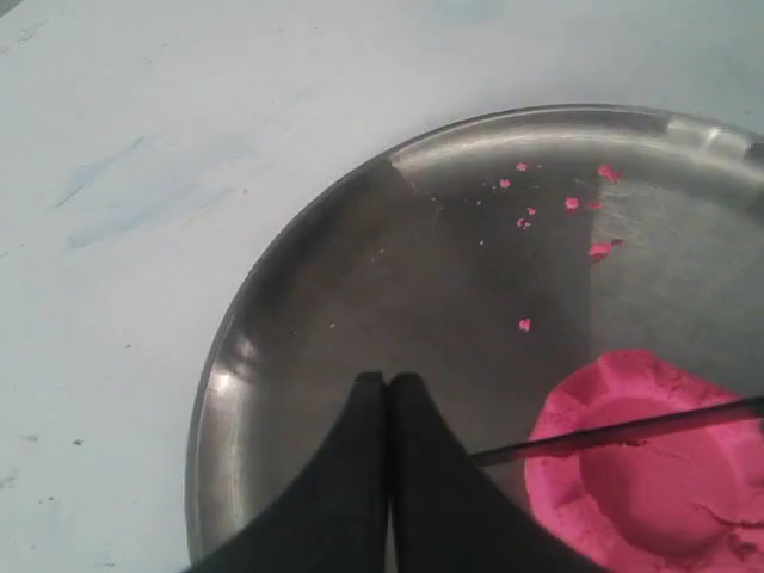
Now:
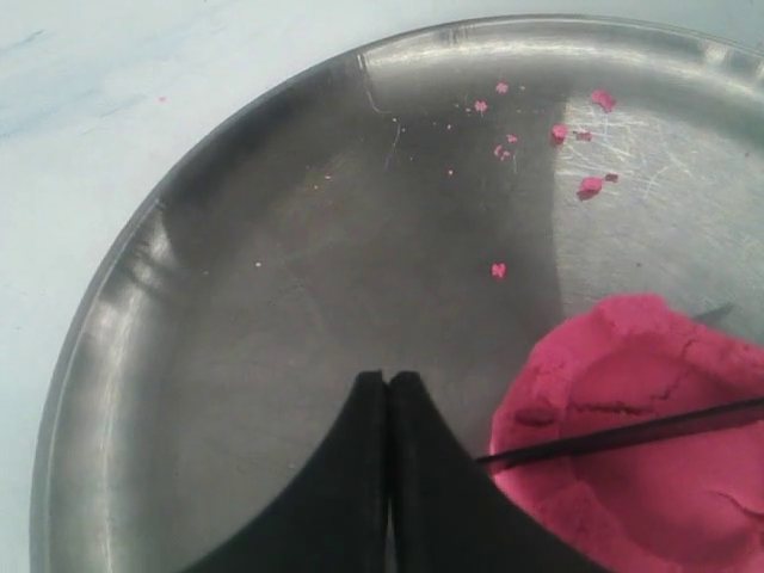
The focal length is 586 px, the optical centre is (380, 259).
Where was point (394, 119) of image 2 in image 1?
[433, 199]
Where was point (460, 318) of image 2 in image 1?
[496, 367]
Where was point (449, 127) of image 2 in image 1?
[479, 203]
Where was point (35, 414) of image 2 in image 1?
[178, 453]
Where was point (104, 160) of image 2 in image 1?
[208, 245]
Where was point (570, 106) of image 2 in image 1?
[579, 181]
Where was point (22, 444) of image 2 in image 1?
[171, 476]
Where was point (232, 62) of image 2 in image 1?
[300, 154]
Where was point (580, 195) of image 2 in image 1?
[591, 258]
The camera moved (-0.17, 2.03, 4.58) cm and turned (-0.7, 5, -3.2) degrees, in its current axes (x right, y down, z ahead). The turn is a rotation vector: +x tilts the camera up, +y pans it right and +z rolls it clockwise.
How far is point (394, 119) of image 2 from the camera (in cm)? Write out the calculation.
In image 1: (433, 199)
Lens distortion: small
Without the rotation = (433, 199) rotated by (0.7, -5, 3.2) degrees = (385, 194)
Shift in y = 194 − 119 = 75 px
Pixels from centre = 194 − 259 = -65 px
Depth = (focal length × move down − pixels from centre × move ahead) ÷ shift = (586 × 2.03 − (-65) × 4.58) ÷ 75 = (1189.58 − (-297.7)) ÷ 75 = 1487.28 ÷ 75 = 19.8 cm
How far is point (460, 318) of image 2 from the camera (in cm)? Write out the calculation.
In image 1: (496, 367)
Lens distortion: small
Without the rotation = (496, 367) rotated by (0.7, -5, 3.2) degrees = (438, 363)
Shift in y = 363 − 318 = 45 px
Pixels from centre = 363 − 259 = 104 px
Depth = (focal length × move down − pixels from centre × move ahead) ÷ shift = (586 × 2.03 − 104 × 4.58) ÷ 45 = (1189.58 − 476.32) ÷ 45 = 713.26 ÷ 45 = 15.9 cm
